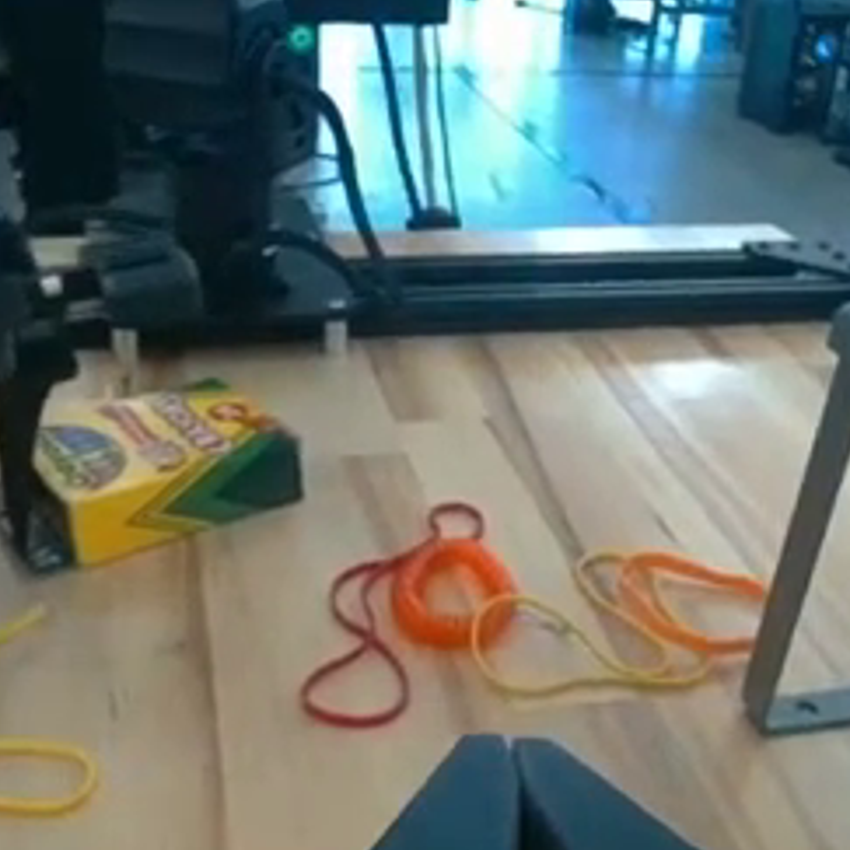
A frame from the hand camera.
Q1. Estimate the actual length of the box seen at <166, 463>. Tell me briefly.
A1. Around 4.0 inches, longest side.

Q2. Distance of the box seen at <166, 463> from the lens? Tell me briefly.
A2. Close to 16.8 inches.

